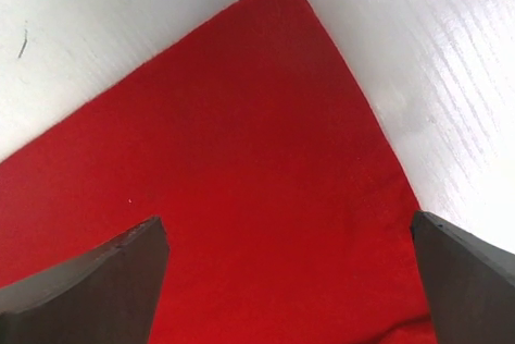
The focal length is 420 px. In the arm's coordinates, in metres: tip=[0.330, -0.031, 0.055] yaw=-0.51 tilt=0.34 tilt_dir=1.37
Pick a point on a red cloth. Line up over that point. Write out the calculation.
Red cloth: at (242, 136)
Going straight down, the gripper lands at: (303, 158)
Offset right in the picture ≈ -0.026 m
Offset up in the picture ≈ 0.010 m
Picture right, in the arm's axes = (cos(yaw), sin(yaw)) = (cos(-0.51), sin(-0.51)) = (0.873, -0.488)
Picture up, in the arm's axes = (-sin(yaw), cos(yaw)) = (0.488, 0.873)
Move = offset right × picture right + offset up × picture up = -0.026 × (0.873, -0.488) + 0.010 × (0.488, 0.873) = (-0.018, 0.021) m
Target = tip + move = (0.330, -0.031) + (-0.018, 0.021) = (0.312, -0.010) m
Distance to move = √((-0.018)² + 0.021²) = 0.028 m
Already lined up (within 0.02 m)? 0.028 ≥ 0.02, so no
